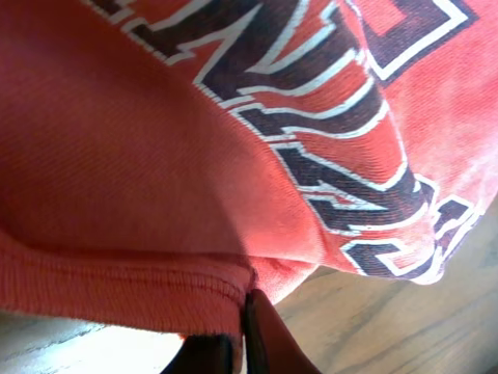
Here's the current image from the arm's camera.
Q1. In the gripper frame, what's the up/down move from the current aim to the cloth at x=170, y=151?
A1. Looks like 0.046 m up.

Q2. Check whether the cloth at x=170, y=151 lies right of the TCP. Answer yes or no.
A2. no

